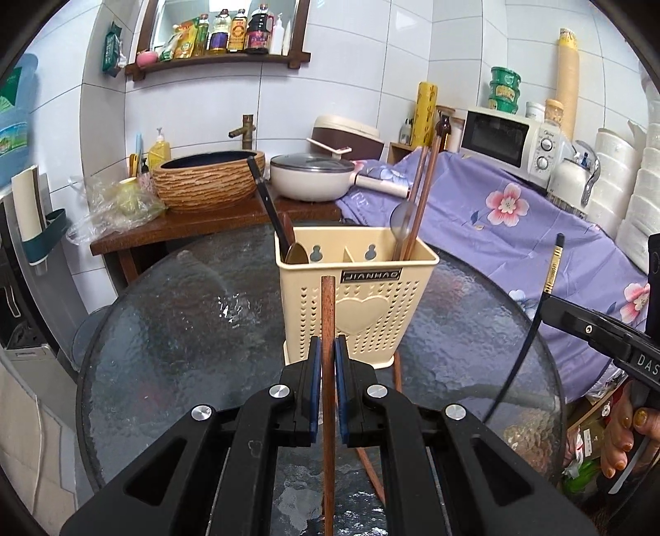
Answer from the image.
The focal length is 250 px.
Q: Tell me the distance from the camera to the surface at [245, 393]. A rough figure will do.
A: The depth is 251 millimetres.
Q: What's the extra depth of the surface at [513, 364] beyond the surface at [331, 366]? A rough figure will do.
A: Close to 190 millimetres.
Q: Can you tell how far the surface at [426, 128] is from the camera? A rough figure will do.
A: Its depth is about 1002 millimetres.
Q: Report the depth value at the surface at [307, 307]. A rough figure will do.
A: 211 millimetres.
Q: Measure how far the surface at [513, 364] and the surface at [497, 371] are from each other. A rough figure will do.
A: I get 42 millimetres.
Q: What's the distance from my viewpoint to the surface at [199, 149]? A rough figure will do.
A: Around 859 millimetres.
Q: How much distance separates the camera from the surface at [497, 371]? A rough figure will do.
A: I'd say 295 millimetres.
